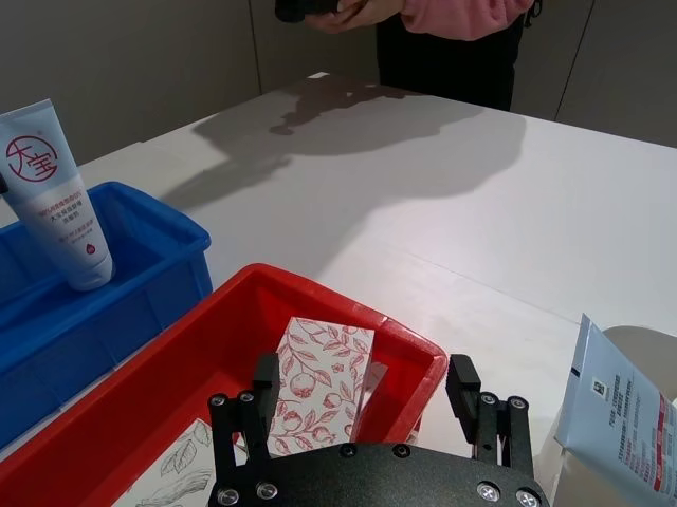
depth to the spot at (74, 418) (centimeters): 25.1
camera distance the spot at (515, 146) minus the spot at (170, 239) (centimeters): 24.9
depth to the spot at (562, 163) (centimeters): 61.5
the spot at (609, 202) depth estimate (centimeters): 54.2
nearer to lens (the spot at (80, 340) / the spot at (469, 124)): spot at (80, 340)
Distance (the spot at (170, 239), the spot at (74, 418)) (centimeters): 19.6
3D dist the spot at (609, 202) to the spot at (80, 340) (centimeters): 61.2
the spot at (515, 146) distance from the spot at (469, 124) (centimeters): 9.8
